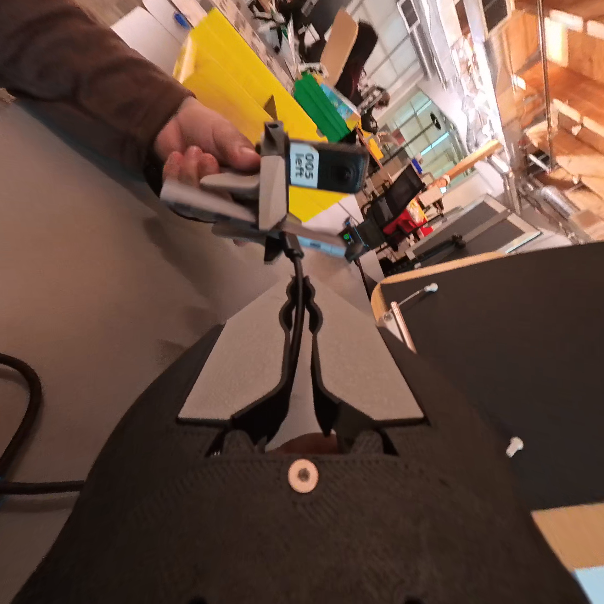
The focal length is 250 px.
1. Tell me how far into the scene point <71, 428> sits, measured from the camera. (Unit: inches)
5.6 in
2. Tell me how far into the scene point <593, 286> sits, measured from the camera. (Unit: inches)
13.3 in
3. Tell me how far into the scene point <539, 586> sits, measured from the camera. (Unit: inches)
1.5 in
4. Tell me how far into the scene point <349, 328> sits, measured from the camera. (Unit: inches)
3.7 in
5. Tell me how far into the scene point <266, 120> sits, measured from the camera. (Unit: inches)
13.4 in
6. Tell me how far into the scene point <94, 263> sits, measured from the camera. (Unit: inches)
7.6 in
